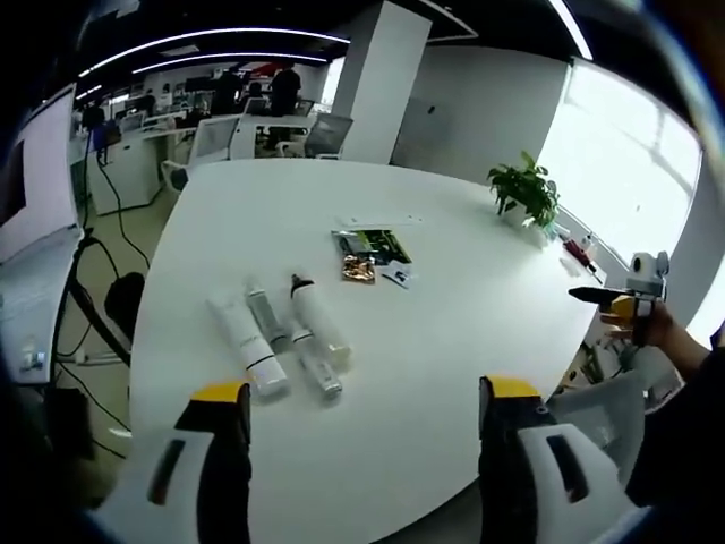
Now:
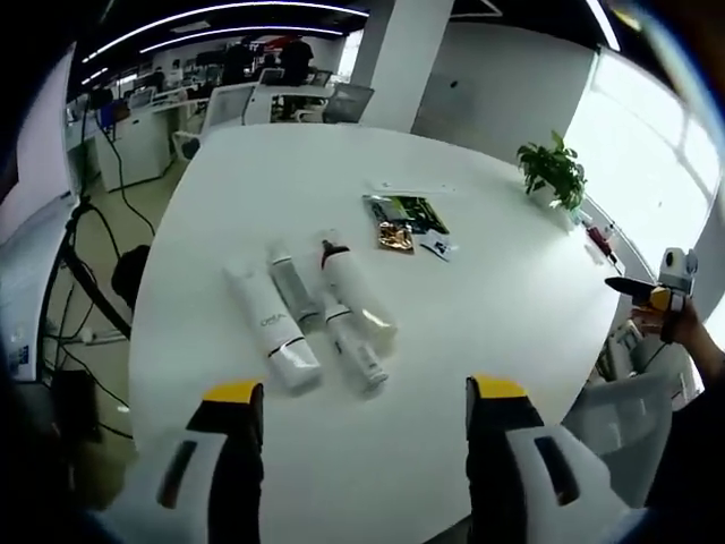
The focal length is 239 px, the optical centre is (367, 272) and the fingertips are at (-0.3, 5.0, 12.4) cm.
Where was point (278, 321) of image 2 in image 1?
[253, 342]
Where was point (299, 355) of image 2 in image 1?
[270, 369]
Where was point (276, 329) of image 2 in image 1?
[251, 349]
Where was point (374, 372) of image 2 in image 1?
[328, 384]
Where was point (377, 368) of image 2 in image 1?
[331, 381]
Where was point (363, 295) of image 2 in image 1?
[322, 322]
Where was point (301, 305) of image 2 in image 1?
[272, 330]
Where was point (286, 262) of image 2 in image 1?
[260, 294]
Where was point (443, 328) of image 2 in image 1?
[398, 348]
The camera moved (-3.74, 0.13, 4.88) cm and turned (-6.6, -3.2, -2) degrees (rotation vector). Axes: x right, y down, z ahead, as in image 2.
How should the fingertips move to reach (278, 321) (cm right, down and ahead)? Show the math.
Same point in image 1: (253, 342)
Lens distortion: too large to triangulate
Estimated depth ≈ 22.3 cm
Right of the camera ≈ -8.8 cm
Down from the camera ≈ 4.9 cm
From the fingertips = (right, down, depth) − fingertips = (-8.8, 4.9, 22.3) − (-0.3, 5.0, 12.4) = (-8.5, -0.1, 9.9) cm
Is that point where the fingertips would close? no
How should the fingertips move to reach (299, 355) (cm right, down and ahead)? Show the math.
Same point in image 1: (270, 369)
Lens distortion: too large to triangulate
Estimated depth ≈ 20.8 cm
Right of the camera ≈ -6.3 cm
Down from the camera ≈ 7.8 cm
From the fingertips = (right, down, depth) − fingertips = (-6.3, 7.8, 20.8) − (-0.3, 5.0, 12.4) = (-6.0, 2.8, 8.4) cm
Is that point where the fingertips would close? no
